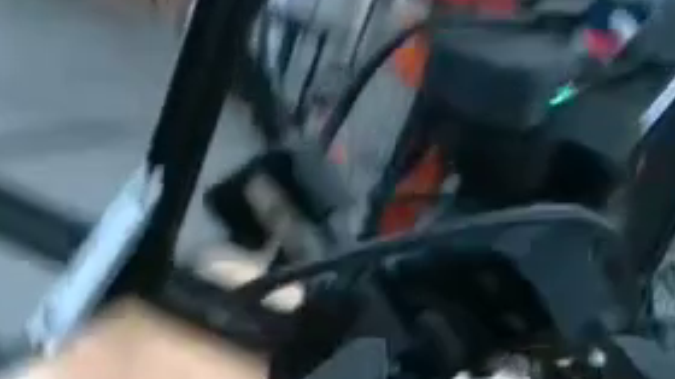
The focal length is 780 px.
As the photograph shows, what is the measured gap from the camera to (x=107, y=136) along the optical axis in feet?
11.486

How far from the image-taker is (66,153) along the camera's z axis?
3.145 metres

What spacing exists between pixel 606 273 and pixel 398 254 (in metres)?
0.078

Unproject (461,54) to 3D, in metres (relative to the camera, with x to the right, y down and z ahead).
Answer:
(0.053, -0.056, 0.326)

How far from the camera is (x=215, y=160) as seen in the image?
618 mm

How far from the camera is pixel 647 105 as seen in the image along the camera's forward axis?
1.356ft

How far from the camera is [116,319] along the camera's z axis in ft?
1.992

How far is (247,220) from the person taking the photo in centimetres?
31.5

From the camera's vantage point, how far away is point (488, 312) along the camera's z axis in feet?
0.933

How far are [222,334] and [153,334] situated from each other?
55 millimetres

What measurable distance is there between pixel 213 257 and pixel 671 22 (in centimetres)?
45.5

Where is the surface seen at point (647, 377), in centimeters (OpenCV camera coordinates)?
(3.6, 2.2, 8.6)

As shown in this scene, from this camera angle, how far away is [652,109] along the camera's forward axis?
0.414 meters

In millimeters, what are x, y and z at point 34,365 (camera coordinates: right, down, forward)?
(-193, 114, 518)

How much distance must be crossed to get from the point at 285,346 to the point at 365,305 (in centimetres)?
3.5

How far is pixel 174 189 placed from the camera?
61.7 centimetres
